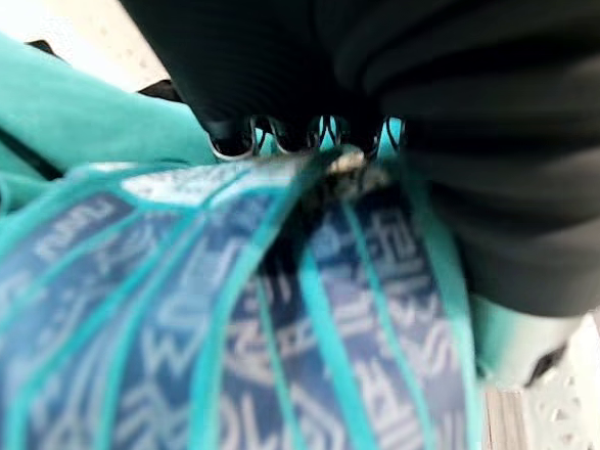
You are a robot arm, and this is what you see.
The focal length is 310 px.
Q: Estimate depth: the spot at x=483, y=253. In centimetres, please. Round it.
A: 6cm.
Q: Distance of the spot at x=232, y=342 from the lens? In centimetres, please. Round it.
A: That's 6cm.
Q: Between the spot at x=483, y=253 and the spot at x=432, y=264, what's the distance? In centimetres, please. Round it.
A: I get 1cm.
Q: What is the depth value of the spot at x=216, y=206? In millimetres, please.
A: Its depth is about 73mm.
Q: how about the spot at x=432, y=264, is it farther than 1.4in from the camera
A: yes
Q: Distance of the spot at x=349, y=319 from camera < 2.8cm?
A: no
